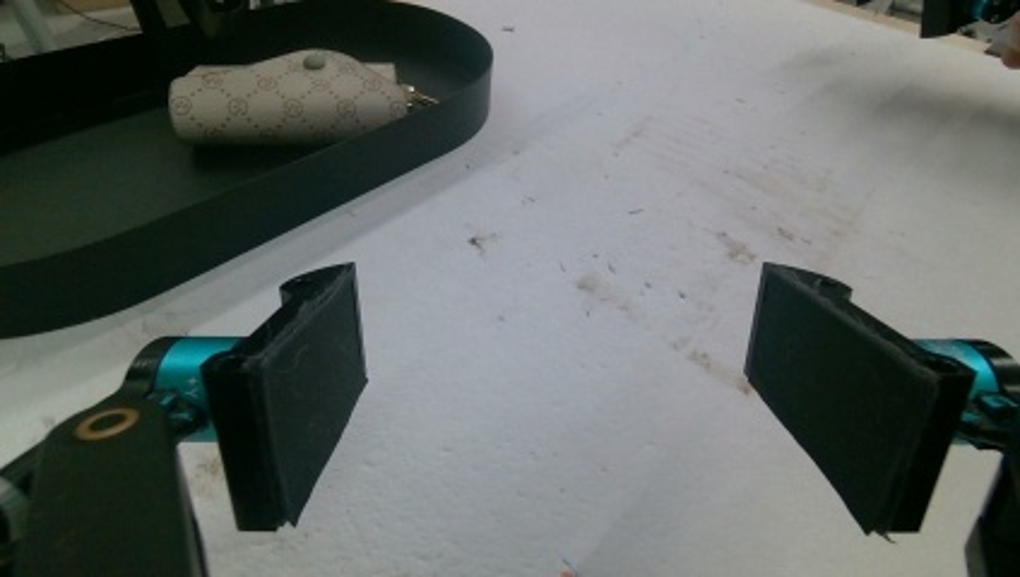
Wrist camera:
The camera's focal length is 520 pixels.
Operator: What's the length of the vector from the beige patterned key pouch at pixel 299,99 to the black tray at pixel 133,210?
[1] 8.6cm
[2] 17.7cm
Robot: [1] 8.6cm
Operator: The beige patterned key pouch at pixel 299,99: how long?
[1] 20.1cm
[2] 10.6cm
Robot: [2] 10.6cm
